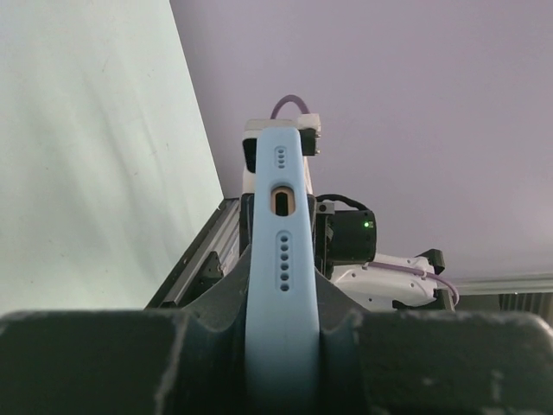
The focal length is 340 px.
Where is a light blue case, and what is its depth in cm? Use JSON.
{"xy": [281, 311], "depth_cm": 7.4}
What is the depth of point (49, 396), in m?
0.030
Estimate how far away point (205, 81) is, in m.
0.731
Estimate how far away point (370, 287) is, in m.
0.449
